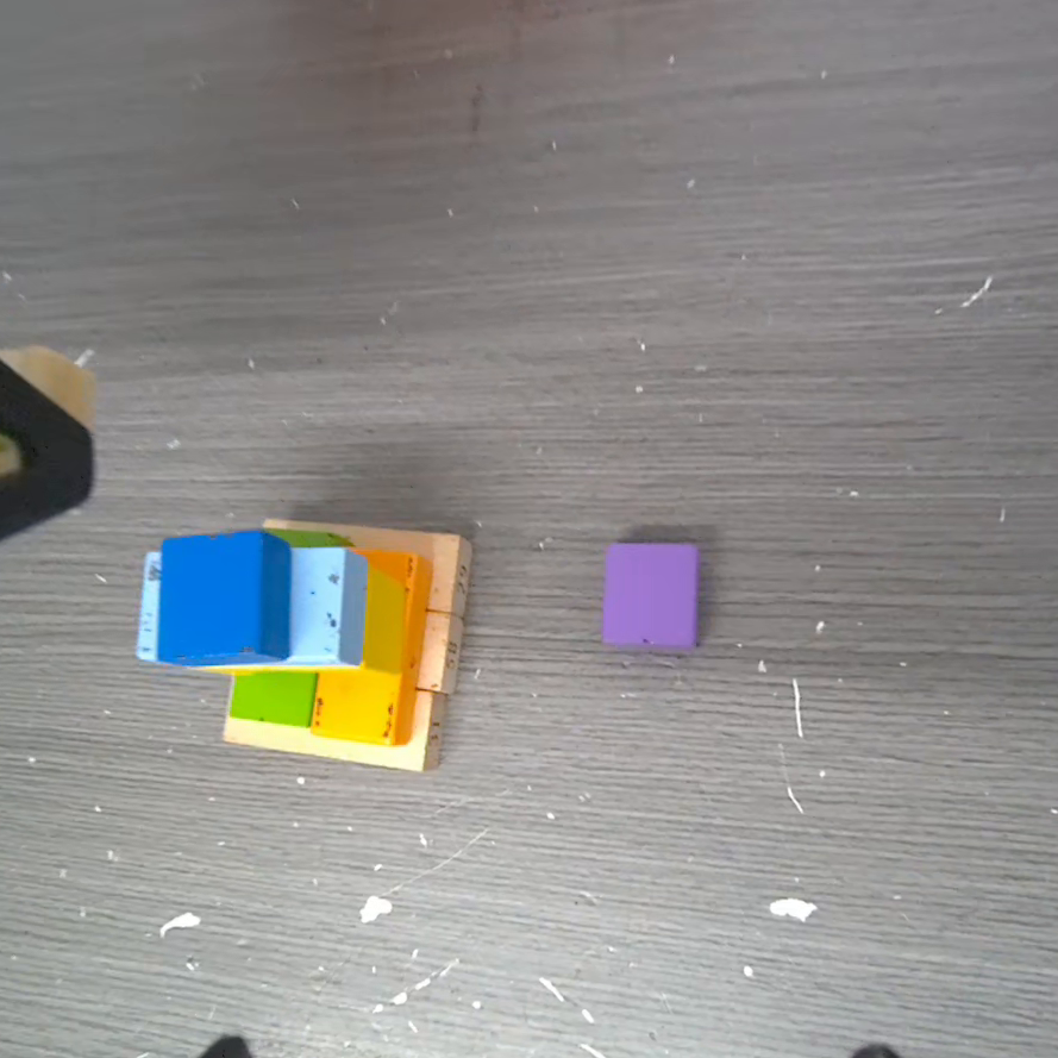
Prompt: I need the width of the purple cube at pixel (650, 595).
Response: Around 0.029 m

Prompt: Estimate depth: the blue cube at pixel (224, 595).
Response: Around 0.201 m

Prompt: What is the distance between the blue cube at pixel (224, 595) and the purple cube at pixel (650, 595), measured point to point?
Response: Around 0.123 m

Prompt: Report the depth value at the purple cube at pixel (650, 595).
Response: Around 0.251 m

